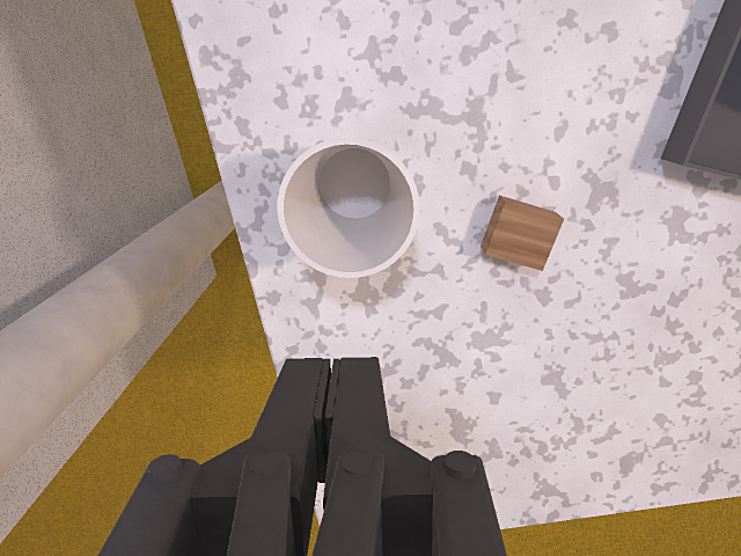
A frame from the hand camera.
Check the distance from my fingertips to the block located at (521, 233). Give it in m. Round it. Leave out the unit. 0.24
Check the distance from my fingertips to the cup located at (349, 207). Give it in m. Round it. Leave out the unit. 0.24
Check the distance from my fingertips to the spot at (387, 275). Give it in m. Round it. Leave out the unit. 0.25
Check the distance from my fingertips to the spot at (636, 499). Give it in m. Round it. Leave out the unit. 0.39
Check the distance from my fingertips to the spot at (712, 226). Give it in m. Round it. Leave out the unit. 0.33
